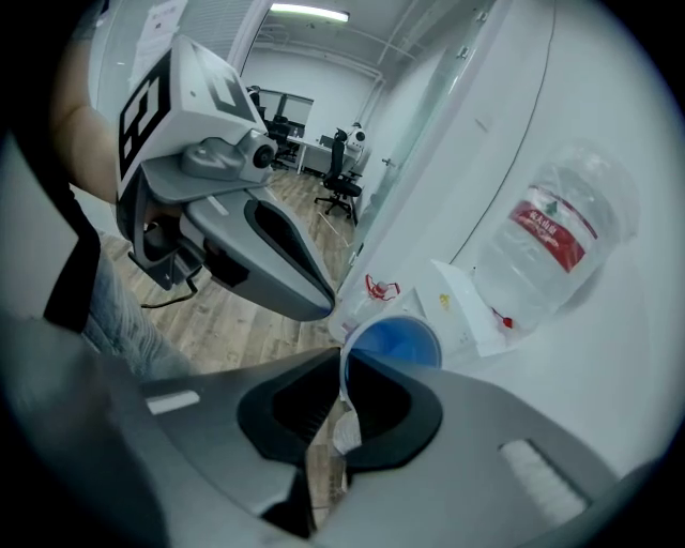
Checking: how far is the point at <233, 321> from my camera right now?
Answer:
The distance from the camera to the point at <233, 321> comes out to 84.8 cm.
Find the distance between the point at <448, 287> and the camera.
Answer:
The camera is separated from the point at <448, 287> by 34.8 cm.
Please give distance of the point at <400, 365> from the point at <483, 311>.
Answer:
Straight-line distance, the point at <400, 365> to the point at <483, 311>: 37.5 cm.
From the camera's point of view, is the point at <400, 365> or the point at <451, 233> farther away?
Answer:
In this photo, of the point at <451, 233> and the point at <400, 365>, the more distant one is the point at <451, 233>.
